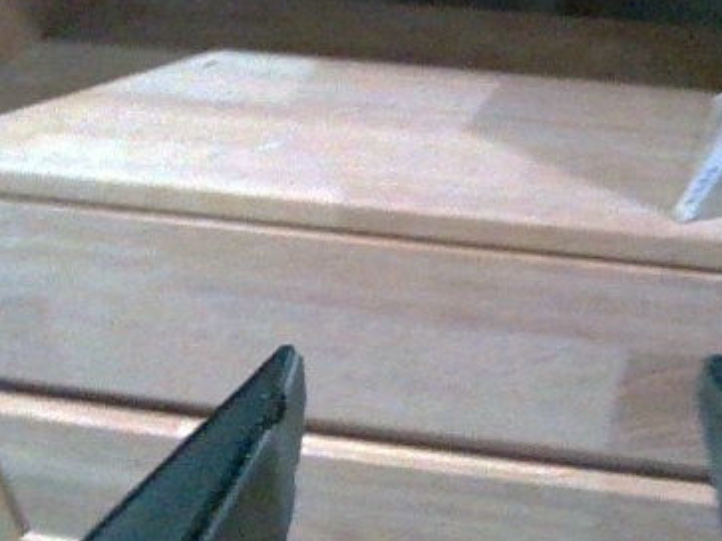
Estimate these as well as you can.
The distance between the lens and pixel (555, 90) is 0.49 m.
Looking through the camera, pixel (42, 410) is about 0.52 m away.
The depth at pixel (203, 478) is 0.08 m.
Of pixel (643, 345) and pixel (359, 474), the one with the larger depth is pixel (359, 474).
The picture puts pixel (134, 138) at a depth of 0.43 m.
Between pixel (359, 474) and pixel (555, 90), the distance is 0.26 m.
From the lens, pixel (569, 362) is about 0.40 m away.
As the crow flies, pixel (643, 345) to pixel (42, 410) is 0.36 m.
